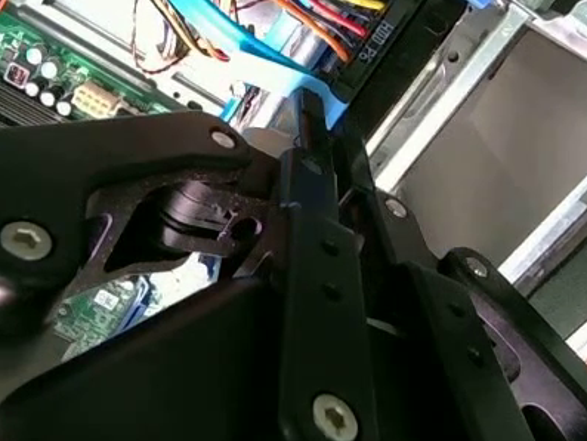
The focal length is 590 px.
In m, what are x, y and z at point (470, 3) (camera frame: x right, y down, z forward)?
(0.042, -0.052, 0.137)

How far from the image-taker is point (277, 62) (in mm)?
150

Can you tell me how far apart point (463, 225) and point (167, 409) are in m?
0.194

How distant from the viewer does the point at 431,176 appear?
296mm

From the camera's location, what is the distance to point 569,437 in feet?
0.322

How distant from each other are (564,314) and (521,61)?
5.60 inches

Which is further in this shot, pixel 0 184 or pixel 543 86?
pixel 543 86

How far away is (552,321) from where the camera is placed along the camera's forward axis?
16.4cm

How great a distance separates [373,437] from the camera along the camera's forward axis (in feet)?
0.222

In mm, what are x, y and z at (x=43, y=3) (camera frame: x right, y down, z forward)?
(-126, -109, 282)

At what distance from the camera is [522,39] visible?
270mm

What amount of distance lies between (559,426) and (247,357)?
0.188 feet

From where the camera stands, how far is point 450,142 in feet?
0.970

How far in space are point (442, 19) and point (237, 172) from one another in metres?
0.072

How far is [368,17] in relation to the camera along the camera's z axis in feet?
0.464

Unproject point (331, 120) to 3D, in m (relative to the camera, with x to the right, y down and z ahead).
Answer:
(0.010, -0.027, 0.155)

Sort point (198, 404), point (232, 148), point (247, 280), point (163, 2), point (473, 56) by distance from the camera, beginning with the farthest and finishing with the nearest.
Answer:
point (163, 2), point (473, 56), point (232, 148), point (247, 280), point (198, 404)

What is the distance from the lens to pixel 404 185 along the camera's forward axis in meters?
0.325

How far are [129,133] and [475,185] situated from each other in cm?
18.2

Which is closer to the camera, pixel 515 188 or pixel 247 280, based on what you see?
pixel 247 280

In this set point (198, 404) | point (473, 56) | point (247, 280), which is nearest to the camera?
point (198, 404)

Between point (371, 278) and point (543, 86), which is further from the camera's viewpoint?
point (543, 86)

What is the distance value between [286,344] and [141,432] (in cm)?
2.0
